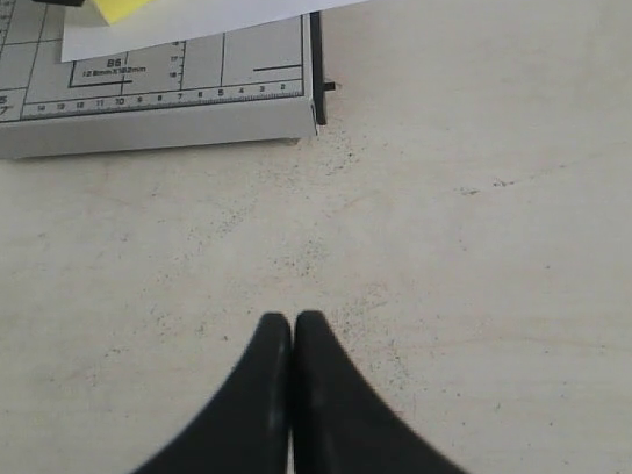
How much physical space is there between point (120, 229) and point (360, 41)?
0.17 metres

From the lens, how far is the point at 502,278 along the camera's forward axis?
0.852 feet

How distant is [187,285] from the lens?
276mm

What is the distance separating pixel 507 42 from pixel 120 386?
26.1 centimetres

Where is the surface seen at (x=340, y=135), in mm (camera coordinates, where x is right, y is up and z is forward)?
(13, 53, 298)

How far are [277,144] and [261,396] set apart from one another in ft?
0.75

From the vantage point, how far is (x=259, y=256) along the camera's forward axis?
27.8cm

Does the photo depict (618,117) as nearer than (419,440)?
No

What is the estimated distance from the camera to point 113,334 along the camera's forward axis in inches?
10.67

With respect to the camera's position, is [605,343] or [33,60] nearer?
[605,343]

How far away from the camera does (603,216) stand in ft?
0.87

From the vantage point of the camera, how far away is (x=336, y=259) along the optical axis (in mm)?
272

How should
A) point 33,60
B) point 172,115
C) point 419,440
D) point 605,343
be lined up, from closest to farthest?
point 419,440 → point 605,343 → point 172,115 → point 33,60

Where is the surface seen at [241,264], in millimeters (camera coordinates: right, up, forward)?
(-36, -13, 277)

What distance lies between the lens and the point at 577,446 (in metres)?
0.23

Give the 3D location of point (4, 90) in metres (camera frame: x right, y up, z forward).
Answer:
(-0.160, 0.075, 0.287)

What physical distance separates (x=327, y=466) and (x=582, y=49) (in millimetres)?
298

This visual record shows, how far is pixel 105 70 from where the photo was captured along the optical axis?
284 millimetres

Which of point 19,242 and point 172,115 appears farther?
point 19,242

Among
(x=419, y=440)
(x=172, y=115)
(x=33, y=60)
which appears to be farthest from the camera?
(x=33, y=60)

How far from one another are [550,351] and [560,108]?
122 mm

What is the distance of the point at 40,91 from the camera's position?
0.28 m

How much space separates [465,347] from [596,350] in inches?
2.03
